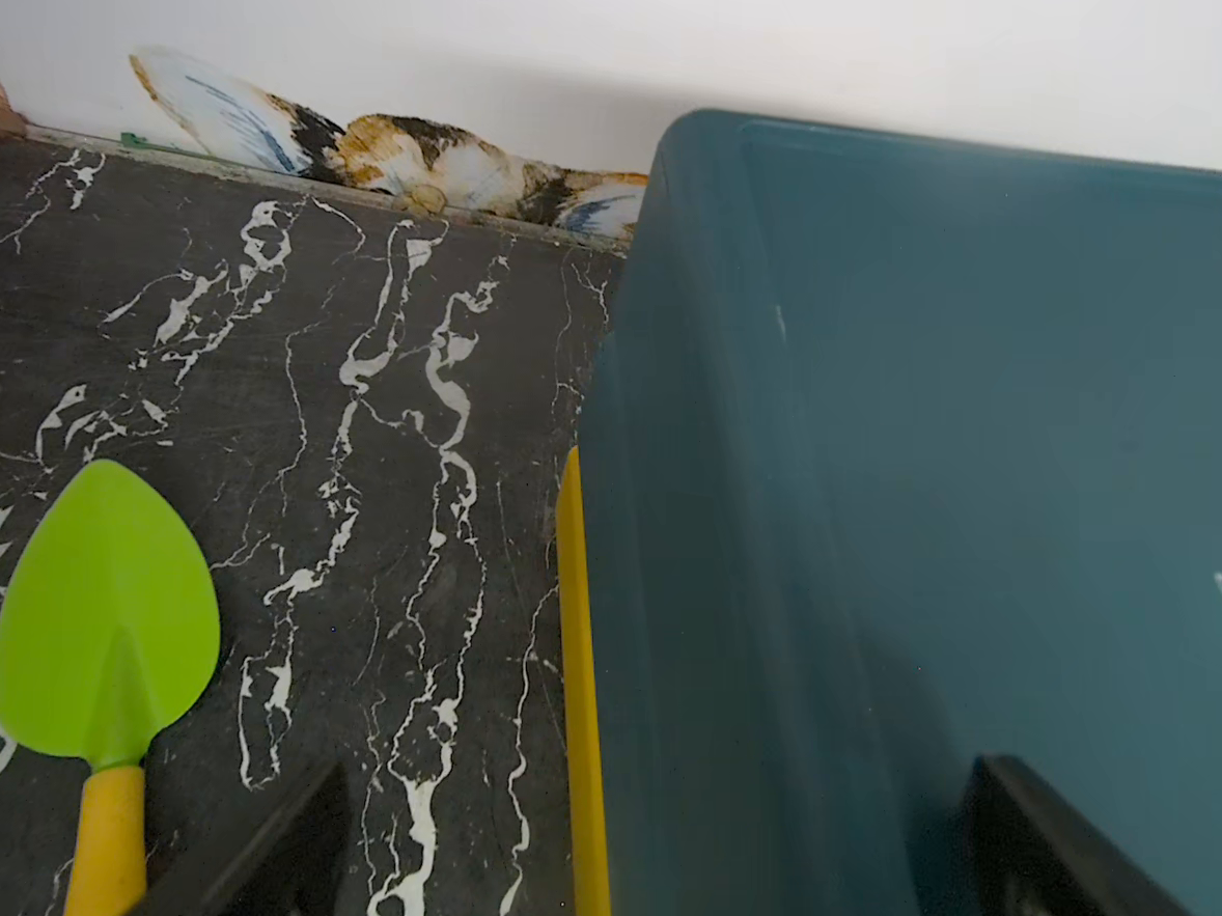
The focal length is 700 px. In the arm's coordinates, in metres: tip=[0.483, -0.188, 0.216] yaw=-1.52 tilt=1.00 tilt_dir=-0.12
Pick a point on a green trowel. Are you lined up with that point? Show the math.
Green trowel: pixel (103, 665)
Going straight down, the gripper lands at: (527, 812)
Offset right in the picture: about -0.159 m
Offset up in the picture: about 0.045 m
Picture right, in the arm's axes = (cos(yaw), sin(yaw)) = (cos(-1.52), sin(-1.52)) = (0.051, -0.999)
Picture up, in the arm's axes = (-sin(yaw), cos(yaw)) = (0.999, 0.051)
Move = offset right * picture right + offset up * picture up = -0.159 * (0.051, -0.999) + 0.045 * (0.999, 0.051) = (0.037, 0.161) m
New position = tip + move = (0.483, -0.188) + (0.037, 0.161) = (0.520, -0.027) m
Length of the move = sqrt(0.037^2 + 0.161^2) = 0.165 m
Lined up (within 0.02 m)? 0.165 >= 0.02, so no
